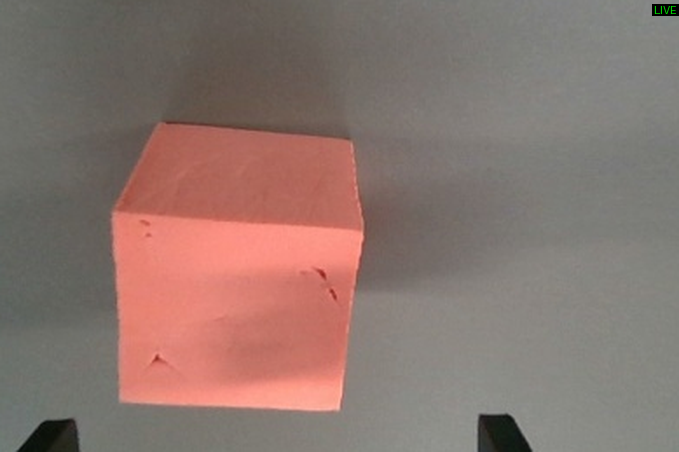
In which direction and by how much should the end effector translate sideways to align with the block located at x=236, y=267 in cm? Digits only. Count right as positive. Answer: -1.2
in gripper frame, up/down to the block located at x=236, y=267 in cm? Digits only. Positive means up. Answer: 3.5
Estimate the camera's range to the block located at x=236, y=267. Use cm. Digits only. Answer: 18.1
